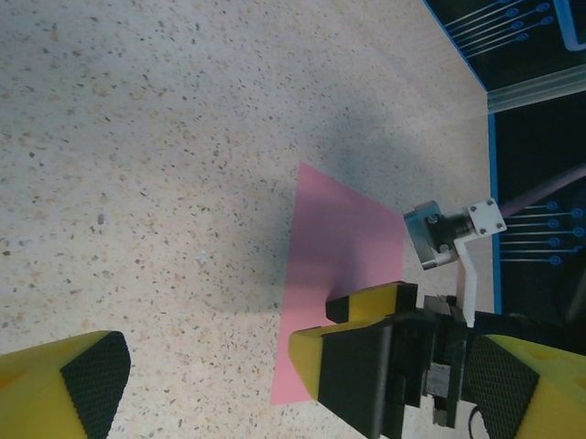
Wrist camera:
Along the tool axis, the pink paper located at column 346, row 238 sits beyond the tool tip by 227 mm.
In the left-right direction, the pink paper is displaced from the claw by 45 mm to the right.
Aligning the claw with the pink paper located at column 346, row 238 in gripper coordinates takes 45 mm to the right and 97 mm down.
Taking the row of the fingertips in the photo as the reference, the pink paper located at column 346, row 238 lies above it.
